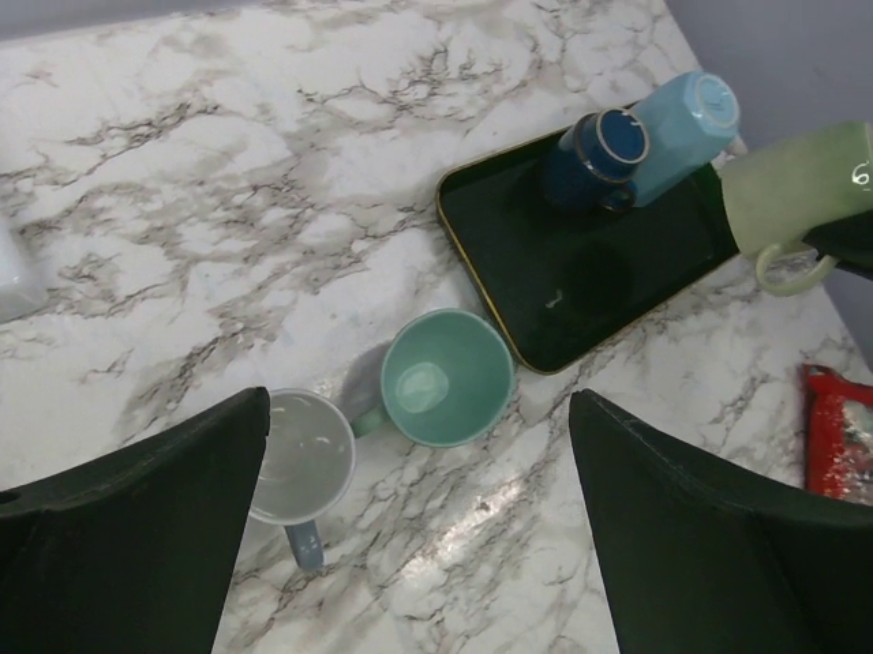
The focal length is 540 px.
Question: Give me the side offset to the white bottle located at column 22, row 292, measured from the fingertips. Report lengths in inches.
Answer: left: 8.8 inches

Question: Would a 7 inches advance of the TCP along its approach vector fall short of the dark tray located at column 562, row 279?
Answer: yep

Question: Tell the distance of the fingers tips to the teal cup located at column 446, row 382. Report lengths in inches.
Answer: ~10.0 inches

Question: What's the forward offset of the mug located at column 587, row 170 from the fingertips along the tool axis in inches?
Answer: ~11.4 inches

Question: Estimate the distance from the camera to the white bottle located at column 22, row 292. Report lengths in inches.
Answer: ~11.4 inches

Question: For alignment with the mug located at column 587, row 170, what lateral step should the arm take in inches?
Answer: right: 4.9 inches

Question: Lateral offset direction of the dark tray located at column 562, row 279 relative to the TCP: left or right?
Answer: right

